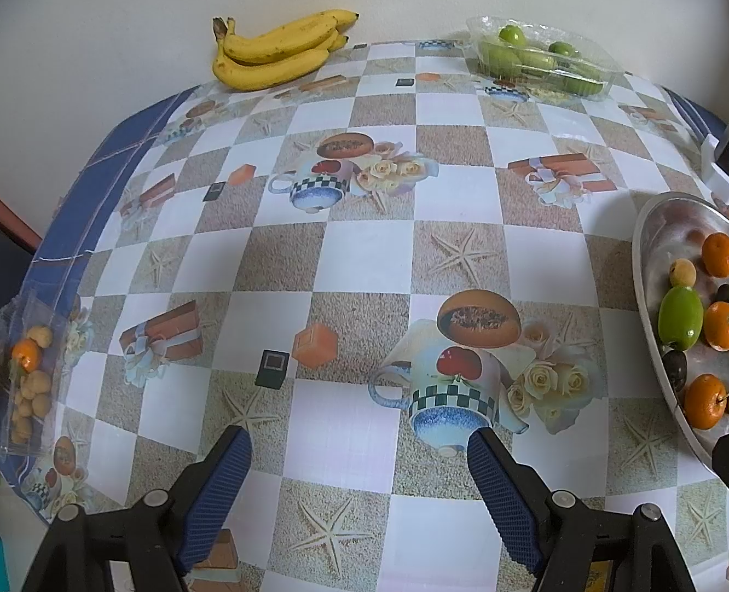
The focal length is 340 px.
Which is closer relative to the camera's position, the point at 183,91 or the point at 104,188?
the point at 104,188

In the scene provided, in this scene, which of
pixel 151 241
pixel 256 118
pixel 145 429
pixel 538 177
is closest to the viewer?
pixel 145 429

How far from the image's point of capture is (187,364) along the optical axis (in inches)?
8.81

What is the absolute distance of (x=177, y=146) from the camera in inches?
14.79

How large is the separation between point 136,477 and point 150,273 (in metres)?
0.187

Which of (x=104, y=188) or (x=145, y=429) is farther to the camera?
(x=104, y=188)

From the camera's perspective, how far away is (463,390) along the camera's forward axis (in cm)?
18.3

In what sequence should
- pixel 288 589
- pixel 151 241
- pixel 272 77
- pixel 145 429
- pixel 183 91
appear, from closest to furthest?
pixel 288 589
pixel 145 429
pixel 151 241
pixel 272 77
pixel 183 91

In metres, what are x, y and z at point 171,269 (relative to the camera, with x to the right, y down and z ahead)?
(-0.176, -0.029, 0.272)

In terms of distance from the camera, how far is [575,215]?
0.739 ft

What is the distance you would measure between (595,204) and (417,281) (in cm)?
17.3

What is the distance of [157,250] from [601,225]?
0.400 metres

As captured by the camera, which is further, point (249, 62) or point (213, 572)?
point (249, 62)

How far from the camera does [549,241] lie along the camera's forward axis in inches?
8.63

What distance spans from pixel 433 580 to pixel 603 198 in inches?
12.20

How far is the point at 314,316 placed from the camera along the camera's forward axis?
223 millimetres

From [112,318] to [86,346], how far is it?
49 mm

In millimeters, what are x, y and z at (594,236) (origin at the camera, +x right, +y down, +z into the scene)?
(177, -52, 214)

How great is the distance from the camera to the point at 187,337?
0.770ft

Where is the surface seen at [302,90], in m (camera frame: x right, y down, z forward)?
(-0.076, -0.268, 0.371)

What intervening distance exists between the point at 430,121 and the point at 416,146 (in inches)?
1.73

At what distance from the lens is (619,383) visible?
0.543 ft

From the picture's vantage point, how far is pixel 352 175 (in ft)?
0.905
